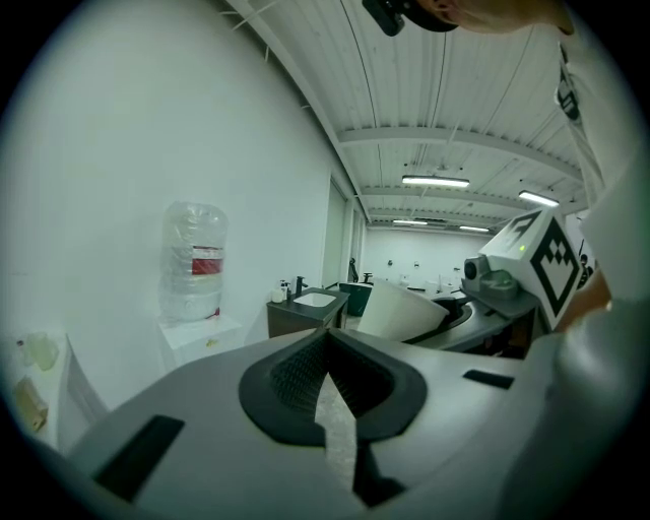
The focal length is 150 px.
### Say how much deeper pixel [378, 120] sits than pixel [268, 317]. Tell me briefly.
Around 35.2 centimetres, I think.

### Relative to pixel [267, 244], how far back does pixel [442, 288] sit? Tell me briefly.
Around 339.2 centimetres deeper.

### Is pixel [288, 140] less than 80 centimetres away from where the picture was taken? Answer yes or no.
no

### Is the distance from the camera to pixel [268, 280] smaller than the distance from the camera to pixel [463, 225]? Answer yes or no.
yes

